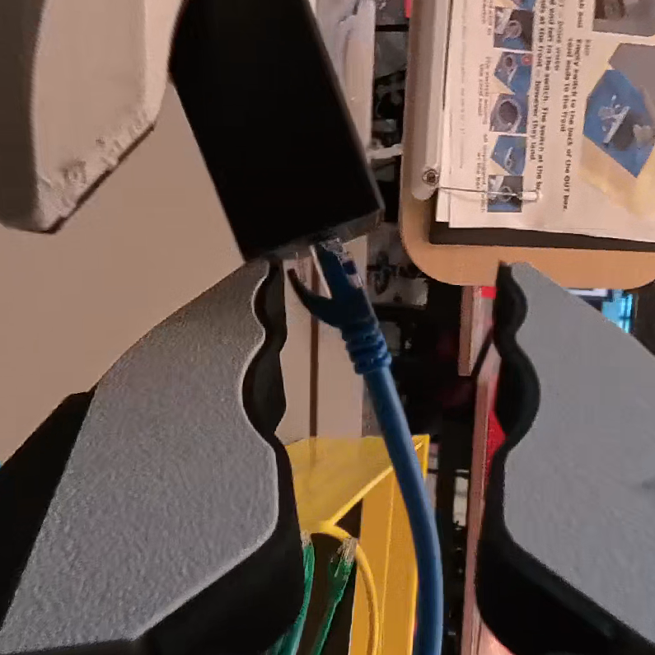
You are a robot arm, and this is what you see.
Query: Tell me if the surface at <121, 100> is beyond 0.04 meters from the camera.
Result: yes
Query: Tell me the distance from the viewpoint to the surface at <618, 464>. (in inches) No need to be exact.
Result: Somewhere near 3 inches.
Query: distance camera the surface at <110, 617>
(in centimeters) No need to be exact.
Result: Around 7 centimeters.
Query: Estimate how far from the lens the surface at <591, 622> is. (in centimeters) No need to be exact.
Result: 6 centimeters, roughly.
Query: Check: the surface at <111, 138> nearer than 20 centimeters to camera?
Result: yes
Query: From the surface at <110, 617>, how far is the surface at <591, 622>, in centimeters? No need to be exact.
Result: Estimated: 5 centimeters.
